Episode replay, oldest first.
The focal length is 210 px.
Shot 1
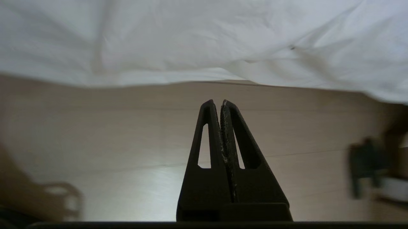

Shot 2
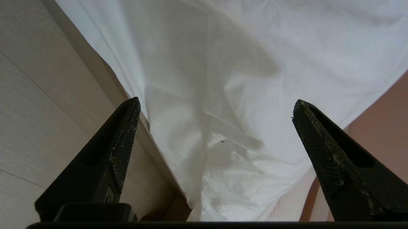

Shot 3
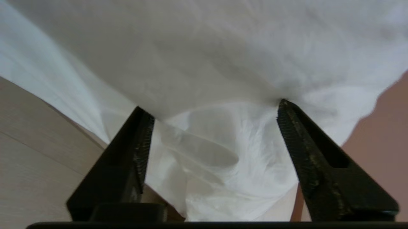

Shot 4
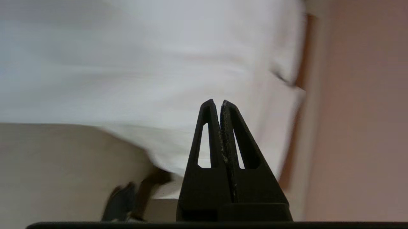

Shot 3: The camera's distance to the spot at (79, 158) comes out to 72.5 centimeters.
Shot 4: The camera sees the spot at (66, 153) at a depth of 81.8 centimeters.
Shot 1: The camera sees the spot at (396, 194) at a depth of 102.0 centimeters.
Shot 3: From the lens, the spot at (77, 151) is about 70.9 centimeters away.
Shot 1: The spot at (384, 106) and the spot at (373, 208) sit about 58.0 centimeters from each other.
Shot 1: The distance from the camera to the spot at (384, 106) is 115.3 centimeters.
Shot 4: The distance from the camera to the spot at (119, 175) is 116.1 centimeters.
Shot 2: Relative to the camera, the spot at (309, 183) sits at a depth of 153.1 centimeters.
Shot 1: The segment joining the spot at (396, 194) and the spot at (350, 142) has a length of 32.5 centimeters.
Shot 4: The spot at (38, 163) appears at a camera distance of 72.2 centimeters.
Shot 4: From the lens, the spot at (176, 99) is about 25.1 centimeters away.
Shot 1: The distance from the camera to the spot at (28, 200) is 59.7 centimeters.
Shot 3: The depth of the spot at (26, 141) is 54.6 centimeters.
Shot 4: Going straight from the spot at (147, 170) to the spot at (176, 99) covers 131.8 centimeters.
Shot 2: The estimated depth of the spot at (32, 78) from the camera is 50.8 centimeters.
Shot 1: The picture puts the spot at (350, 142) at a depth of 106.5 centimeters.
